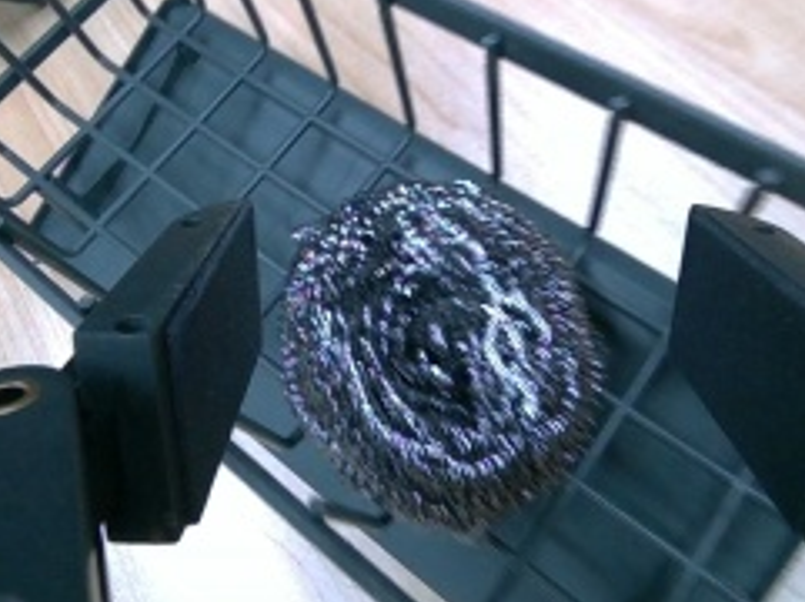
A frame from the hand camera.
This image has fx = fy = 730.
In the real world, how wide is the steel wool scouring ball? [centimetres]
roughly 5.4 cm
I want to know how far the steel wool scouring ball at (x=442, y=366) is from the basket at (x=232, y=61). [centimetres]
roughly 13.7 cm
